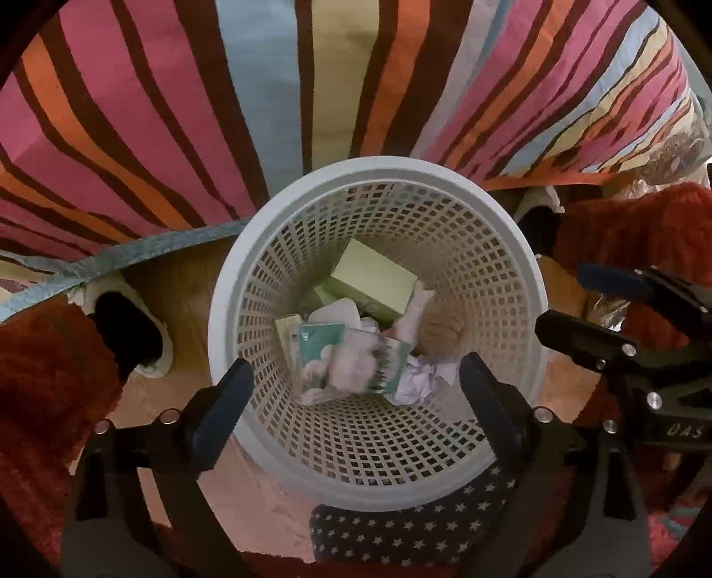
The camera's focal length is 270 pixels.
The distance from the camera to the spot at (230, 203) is 8 inches.
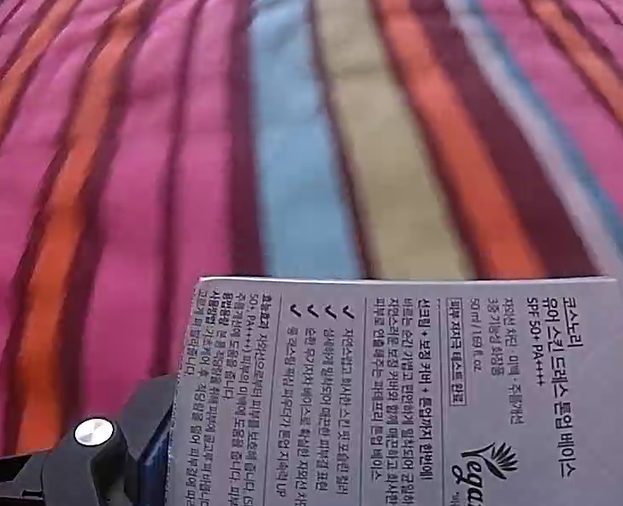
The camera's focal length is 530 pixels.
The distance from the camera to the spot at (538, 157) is 8 inches.
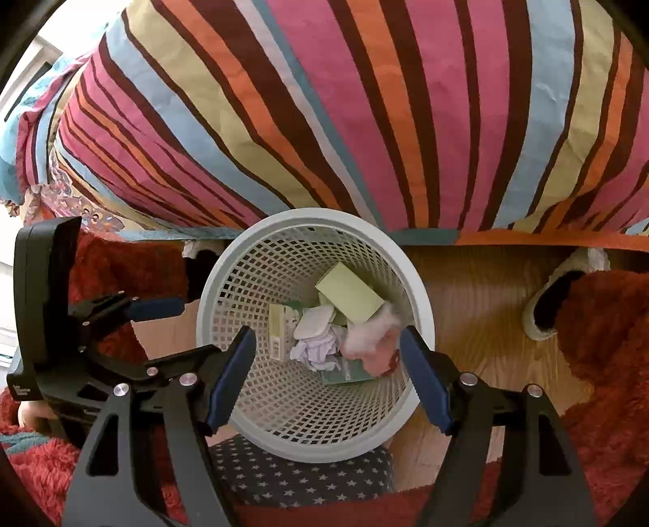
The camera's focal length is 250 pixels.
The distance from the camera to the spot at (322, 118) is 5 inches.
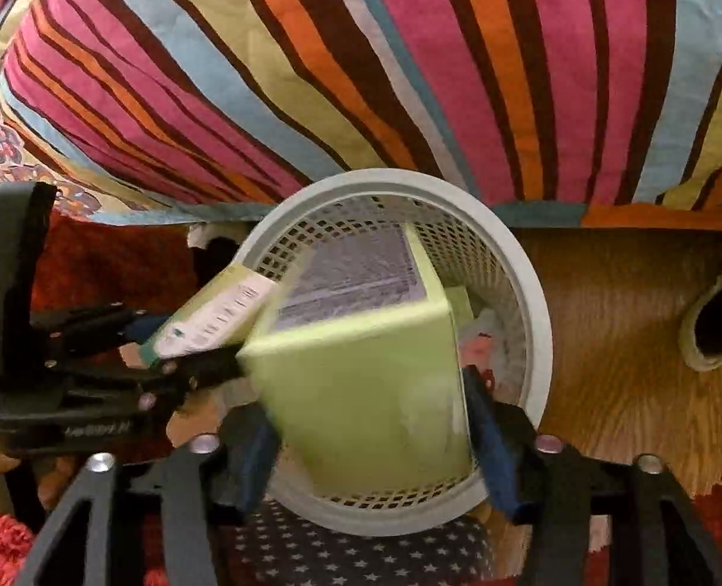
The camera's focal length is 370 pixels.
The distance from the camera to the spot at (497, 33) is 4 inches.
